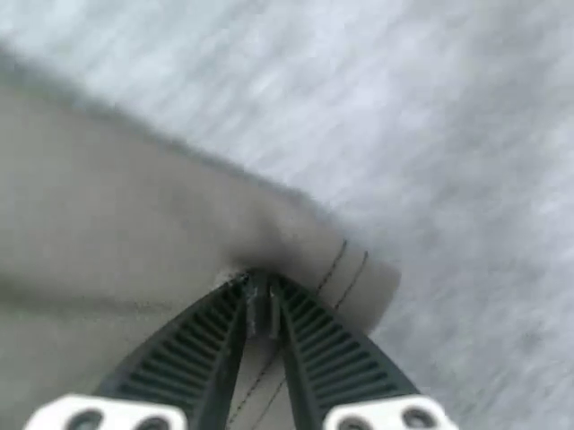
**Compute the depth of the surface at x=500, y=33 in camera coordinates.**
approx. 11.9 cm

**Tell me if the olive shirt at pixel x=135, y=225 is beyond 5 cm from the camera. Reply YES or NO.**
YES

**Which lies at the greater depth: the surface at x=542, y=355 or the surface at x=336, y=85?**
the surface at x=542, y=355

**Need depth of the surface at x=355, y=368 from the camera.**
approx. 8.9 cm

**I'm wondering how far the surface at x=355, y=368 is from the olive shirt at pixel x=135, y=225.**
approx. 7.0 cm

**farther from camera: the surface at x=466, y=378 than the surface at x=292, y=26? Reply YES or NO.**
YES

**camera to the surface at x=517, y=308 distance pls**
approx. 14.0 cm

